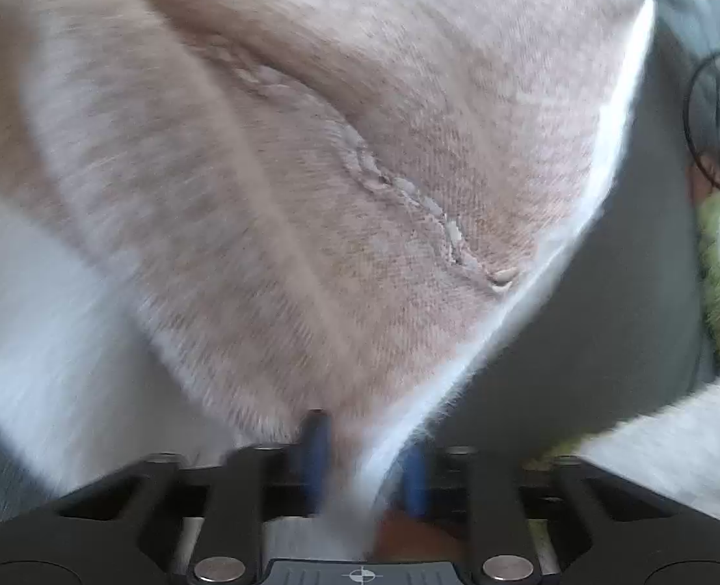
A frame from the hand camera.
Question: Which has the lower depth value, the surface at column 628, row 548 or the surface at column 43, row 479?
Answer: the surface at column 628, row 548

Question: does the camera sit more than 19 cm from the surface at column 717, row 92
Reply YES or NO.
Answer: YES

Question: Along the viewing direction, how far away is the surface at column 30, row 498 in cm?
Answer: 12 cm

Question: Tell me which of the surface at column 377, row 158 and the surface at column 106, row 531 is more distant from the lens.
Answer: the surface at column 377, row 158

